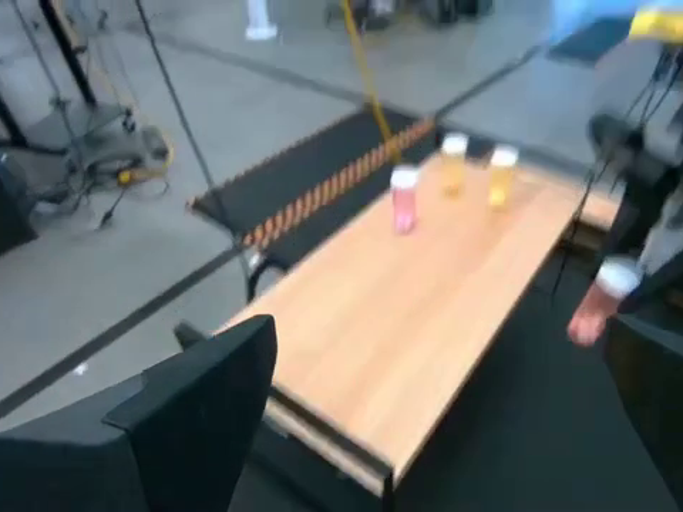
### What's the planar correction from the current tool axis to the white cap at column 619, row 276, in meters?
It's 0.136 m to the right and 0.056 m down in the gripper's frame.

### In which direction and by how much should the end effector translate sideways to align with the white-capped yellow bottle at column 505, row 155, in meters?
Should be 0.108 m to the right.

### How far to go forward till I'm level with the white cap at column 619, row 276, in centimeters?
Close to 18.0 cm.

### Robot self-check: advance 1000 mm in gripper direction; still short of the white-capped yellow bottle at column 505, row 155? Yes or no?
No

